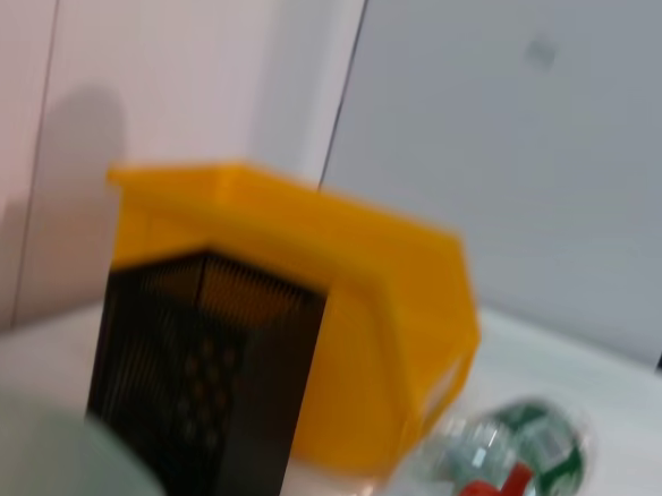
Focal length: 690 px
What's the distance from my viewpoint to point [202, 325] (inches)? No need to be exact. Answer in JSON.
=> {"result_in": 11}
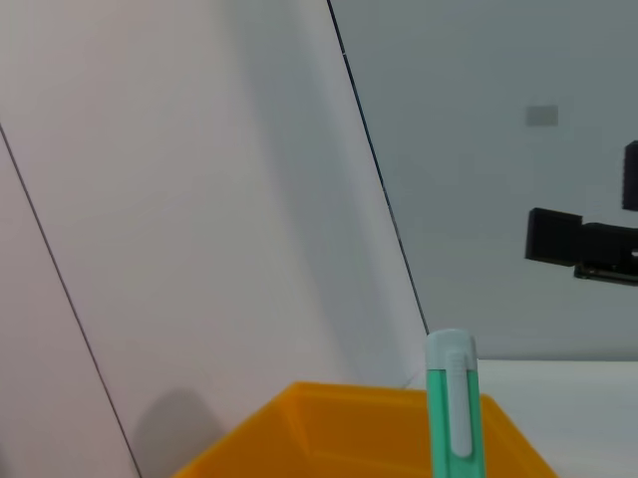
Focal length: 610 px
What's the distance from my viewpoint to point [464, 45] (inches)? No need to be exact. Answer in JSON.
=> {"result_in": 24}
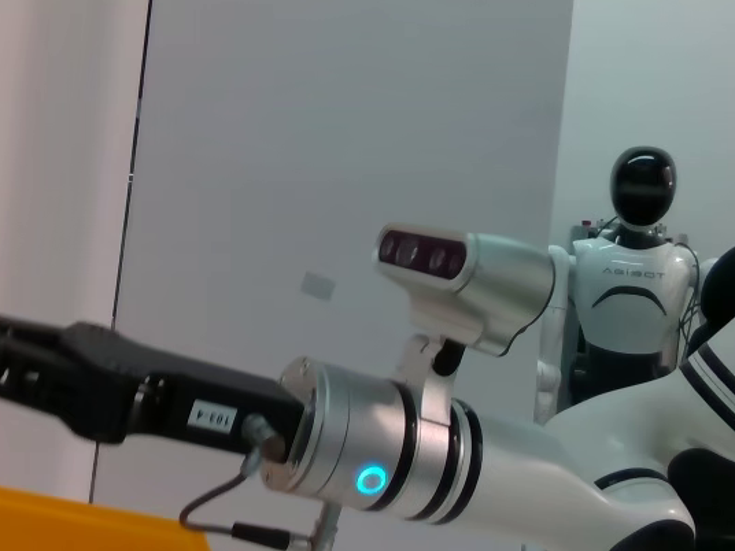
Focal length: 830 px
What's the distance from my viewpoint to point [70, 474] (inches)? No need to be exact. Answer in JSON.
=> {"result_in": 30}
